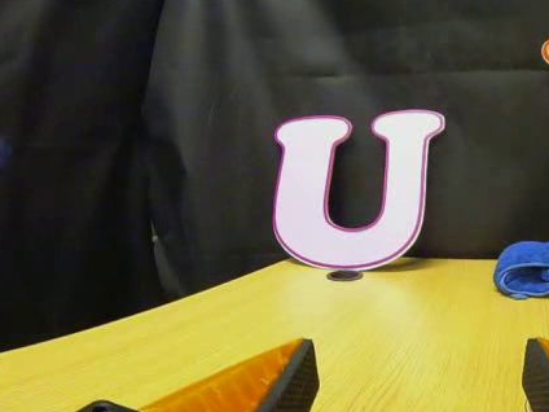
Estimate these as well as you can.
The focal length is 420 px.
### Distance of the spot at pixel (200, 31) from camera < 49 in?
yes

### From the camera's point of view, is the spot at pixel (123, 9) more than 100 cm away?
no

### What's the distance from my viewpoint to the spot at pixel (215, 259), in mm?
Around 826 mm.

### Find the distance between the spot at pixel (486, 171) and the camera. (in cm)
The spot at pixel (486, 171) sits about 59 cm away.

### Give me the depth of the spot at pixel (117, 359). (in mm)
354 mm or so.

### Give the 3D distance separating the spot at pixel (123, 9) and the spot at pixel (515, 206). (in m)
That's roughly 0.90 m.

